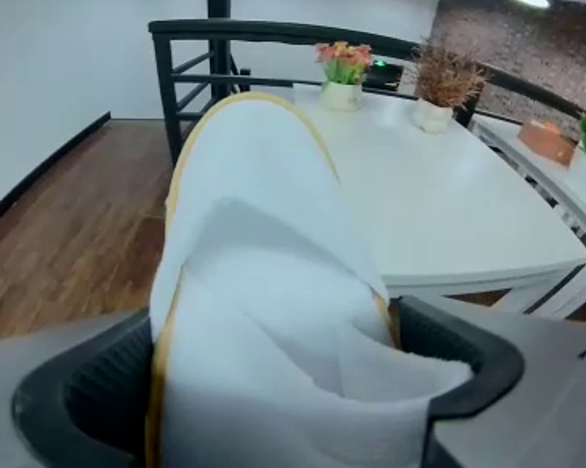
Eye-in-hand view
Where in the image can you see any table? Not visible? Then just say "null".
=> [465, 202]
